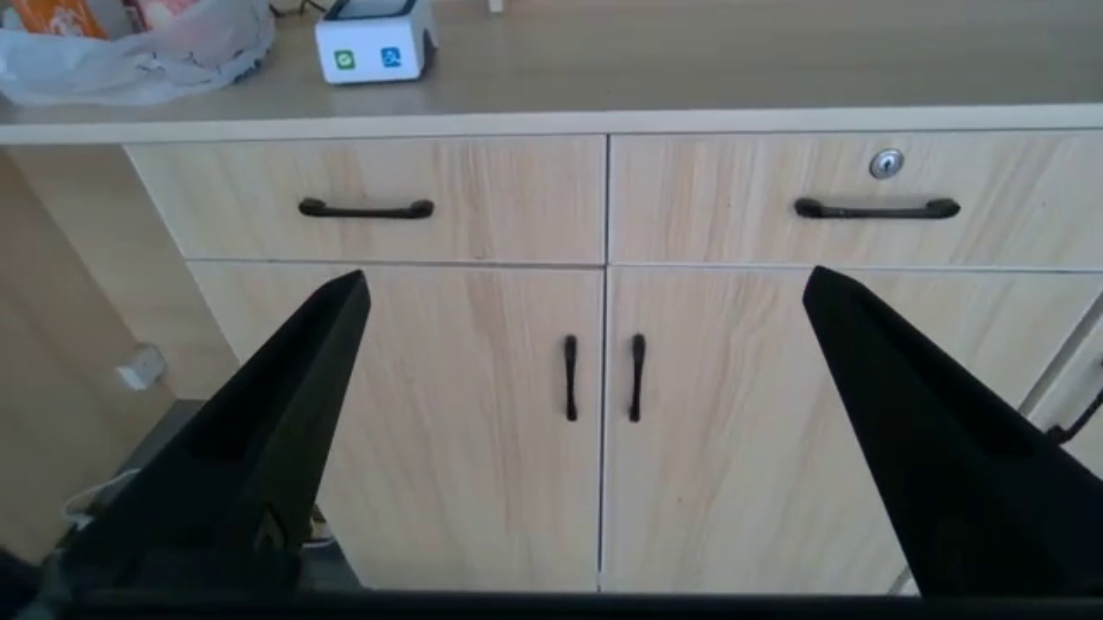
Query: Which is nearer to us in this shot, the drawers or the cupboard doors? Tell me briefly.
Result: Going with the drawers.
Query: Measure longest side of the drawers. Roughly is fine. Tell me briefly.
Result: Looks like 397 mm.
